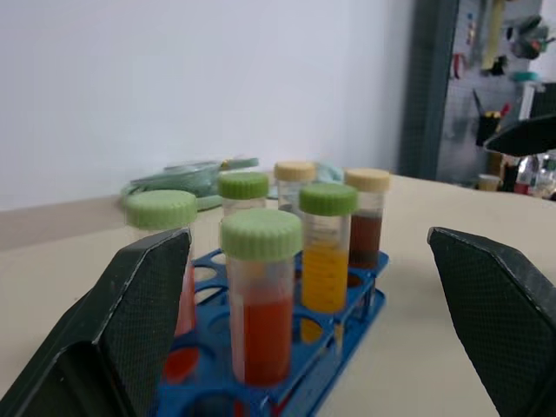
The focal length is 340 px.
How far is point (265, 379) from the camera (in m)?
0.151
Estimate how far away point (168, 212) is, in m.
0.163
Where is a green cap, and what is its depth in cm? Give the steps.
Pixel: (263, 234)
Opposite edges: (221, 234), (301, 234)
Apparent span = 301 - 221 = 80 px
Actual span ≈ 3.3 cm
Depth = focal length × actual span / apparent span = 340 × 3.3 / 80 = 14.0 cm
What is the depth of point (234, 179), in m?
0.219
